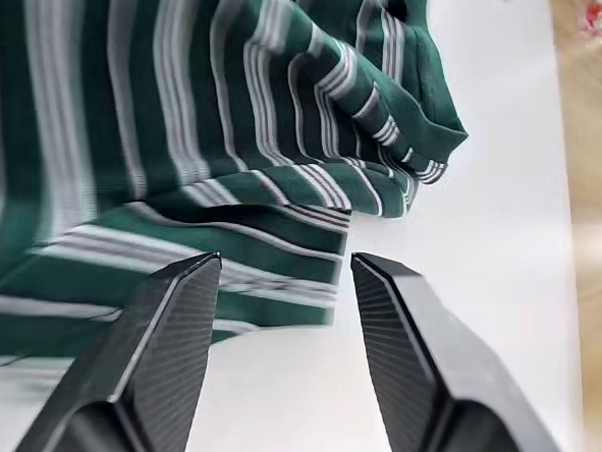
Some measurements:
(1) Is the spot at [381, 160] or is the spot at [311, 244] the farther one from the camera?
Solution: The spot at [381, 160] is further away.
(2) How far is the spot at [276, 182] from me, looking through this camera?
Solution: 144 millimetres.
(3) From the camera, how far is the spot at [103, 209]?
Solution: It's roughly 113 millimetres from the lens.
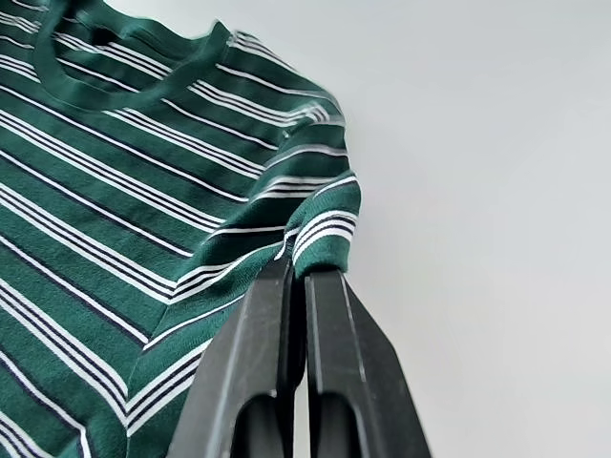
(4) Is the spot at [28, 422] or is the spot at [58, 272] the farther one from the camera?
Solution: The spot at [58, 272] is further away.
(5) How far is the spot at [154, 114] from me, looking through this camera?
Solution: 174 millimetres.
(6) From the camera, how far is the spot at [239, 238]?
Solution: It's roughly 136 millimetres from the lens.
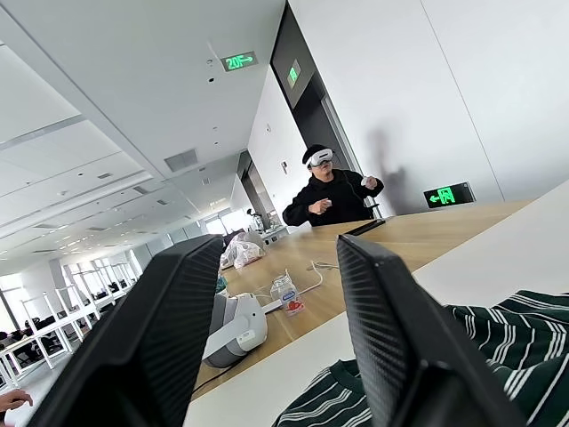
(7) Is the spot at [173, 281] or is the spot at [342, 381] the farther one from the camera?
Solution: The spot at [342, 381] is further away.
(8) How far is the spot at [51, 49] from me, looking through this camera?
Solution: 1567 millimetres.
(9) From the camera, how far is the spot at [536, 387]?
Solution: It's roughly 194 millimetres from the lens.
